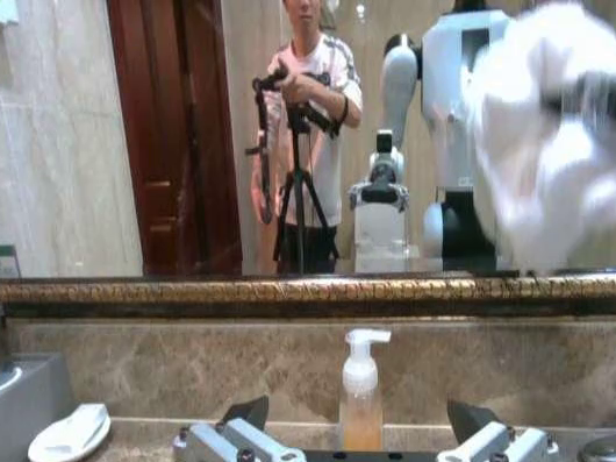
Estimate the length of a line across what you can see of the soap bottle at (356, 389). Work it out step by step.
True size ≈ 4.4 cm
Edges: (342, 388), (379, 391)
Size in the image = √((379 - 342)² + (391 - 388)²) = 37 px
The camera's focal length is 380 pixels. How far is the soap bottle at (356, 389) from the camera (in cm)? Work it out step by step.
Depth = focal length × true size / size in the image = 380 × 4.4 / 37 = 45.2 cm
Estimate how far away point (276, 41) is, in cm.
171.3
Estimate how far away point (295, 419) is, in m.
0.575
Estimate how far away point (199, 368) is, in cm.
57.0
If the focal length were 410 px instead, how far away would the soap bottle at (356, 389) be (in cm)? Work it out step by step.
Depth = focal length × true size / size in the image = 410 × 4.4 / 37 = 48.8 cm
